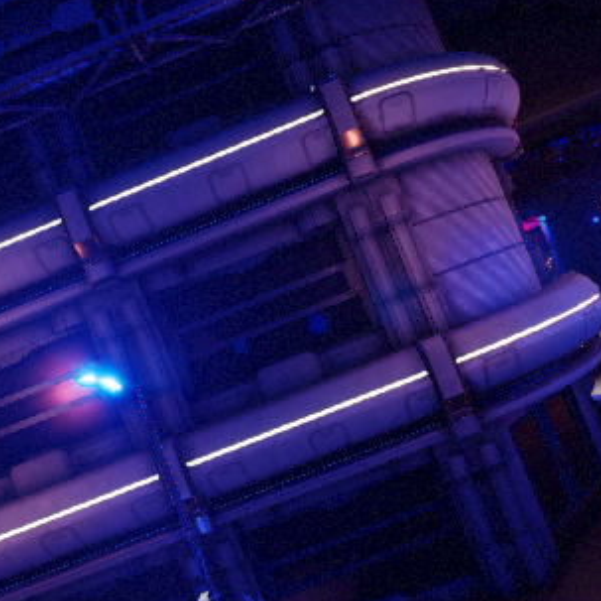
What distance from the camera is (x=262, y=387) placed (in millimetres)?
11504

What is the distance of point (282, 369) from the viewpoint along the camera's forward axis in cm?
1148

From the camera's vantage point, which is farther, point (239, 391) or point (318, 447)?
point (239, 391)

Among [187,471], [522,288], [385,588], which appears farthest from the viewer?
[522,288]

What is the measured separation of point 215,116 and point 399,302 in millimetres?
4812

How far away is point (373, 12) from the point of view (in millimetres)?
12324

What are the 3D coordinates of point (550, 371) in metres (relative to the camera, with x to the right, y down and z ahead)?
(4.41, 1.30, 11.41)

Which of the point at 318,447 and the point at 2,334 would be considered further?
the point at 2,334

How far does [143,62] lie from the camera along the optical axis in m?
9.44

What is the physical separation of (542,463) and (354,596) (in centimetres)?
443

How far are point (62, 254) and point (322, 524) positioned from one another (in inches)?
267

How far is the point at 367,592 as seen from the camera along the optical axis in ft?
37.9

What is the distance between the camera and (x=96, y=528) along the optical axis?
1051cm

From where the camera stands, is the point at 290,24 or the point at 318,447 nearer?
the point at 318,447

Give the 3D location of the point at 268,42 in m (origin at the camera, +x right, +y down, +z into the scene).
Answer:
(-0.62, -4.76, 12.11)

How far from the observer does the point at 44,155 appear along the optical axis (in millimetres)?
11787

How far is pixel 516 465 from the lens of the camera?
1157cm

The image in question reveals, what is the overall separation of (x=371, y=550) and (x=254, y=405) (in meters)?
3.47

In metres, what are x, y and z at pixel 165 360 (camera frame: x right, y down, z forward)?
(-2.52, 1.13, 11.59)

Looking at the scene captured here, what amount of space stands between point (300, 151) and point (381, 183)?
165 centimetres

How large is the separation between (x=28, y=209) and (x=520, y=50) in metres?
15.4

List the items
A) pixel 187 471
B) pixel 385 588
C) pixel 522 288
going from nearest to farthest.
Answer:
pixel 187 471, pixel 385 588, pixel 522 288

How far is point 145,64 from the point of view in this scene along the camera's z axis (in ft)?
31.0
